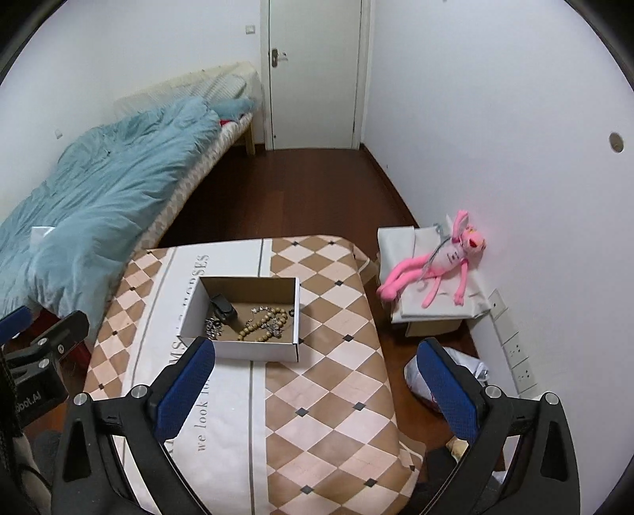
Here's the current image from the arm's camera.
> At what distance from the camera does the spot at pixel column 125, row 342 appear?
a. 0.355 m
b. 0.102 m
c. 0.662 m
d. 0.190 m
a. 0.355 m
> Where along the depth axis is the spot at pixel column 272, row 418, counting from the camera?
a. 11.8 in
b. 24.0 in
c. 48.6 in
a. 11.8 in
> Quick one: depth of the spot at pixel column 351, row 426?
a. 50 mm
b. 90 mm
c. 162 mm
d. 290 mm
d. 290 mm
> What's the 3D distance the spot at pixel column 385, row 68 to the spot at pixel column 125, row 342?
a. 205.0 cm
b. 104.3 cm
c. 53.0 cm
a. 205.0 cm
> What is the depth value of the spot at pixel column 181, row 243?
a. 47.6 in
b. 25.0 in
a. 47.6 in
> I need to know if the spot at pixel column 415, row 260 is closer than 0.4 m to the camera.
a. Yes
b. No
b. No
